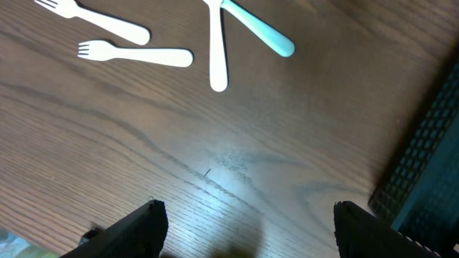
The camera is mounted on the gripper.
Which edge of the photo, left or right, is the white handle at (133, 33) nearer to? Left.
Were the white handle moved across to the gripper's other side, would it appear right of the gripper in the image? Yes.
